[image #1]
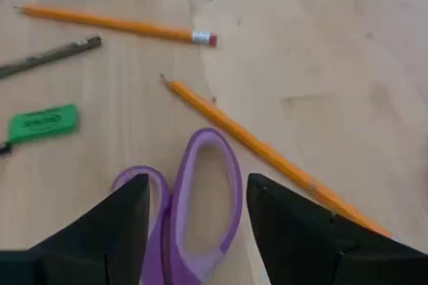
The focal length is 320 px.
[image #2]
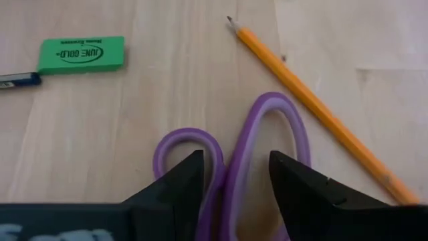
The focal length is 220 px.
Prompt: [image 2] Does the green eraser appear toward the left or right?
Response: left

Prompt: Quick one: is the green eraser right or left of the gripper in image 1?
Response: left

